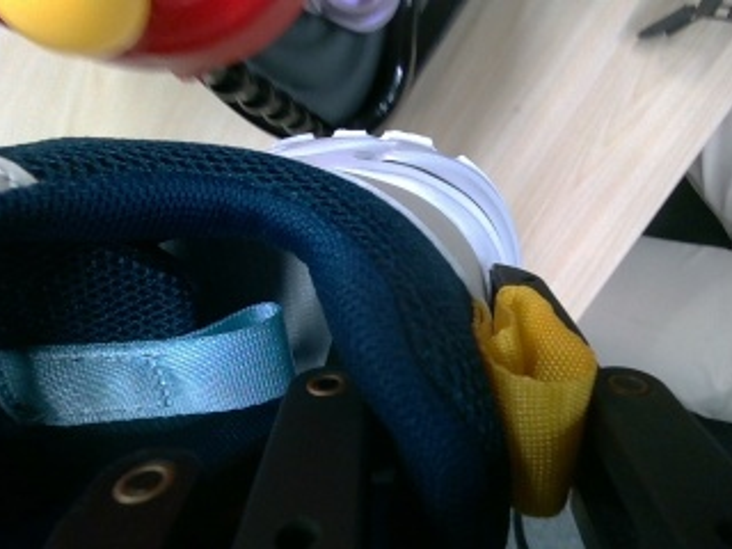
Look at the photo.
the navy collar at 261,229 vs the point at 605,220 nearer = navy collar at 261,229
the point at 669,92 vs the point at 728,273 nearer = point at 669,92
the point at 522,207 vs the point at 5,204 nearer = point at 5,204
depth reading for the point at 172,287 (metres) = 0.09
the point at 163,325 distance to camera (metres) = 0.09
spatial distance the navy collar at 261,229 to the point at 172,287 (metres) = 0.02
